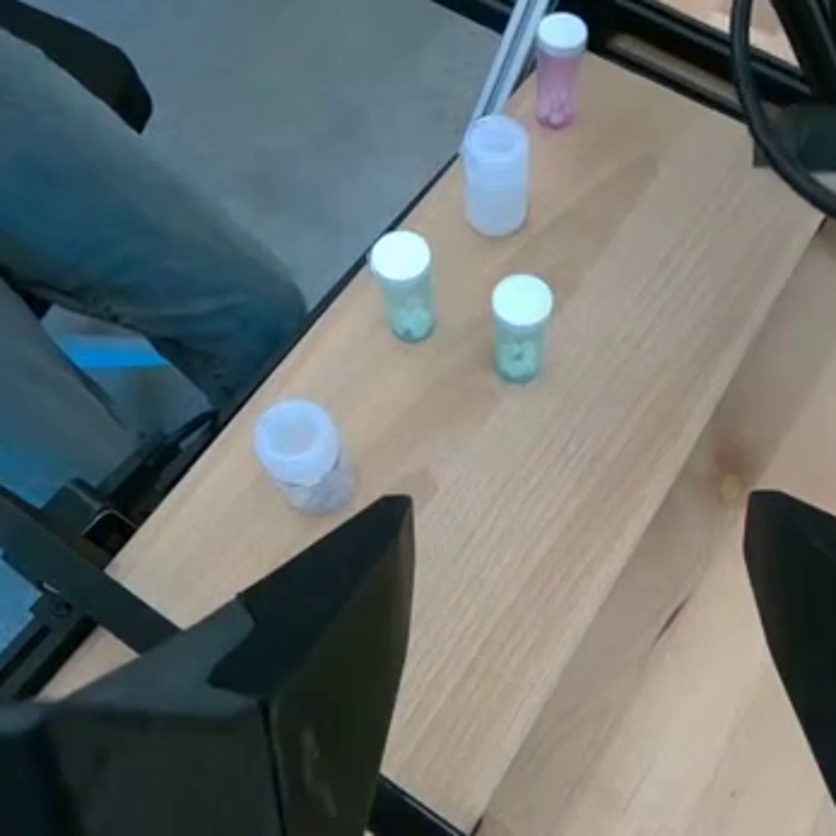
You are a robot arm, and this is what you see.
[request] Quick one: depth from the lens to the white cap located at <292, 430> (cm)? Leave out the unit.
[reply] 31.0
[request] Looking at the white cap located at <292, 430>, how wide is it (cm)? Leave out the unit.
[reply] 3.3
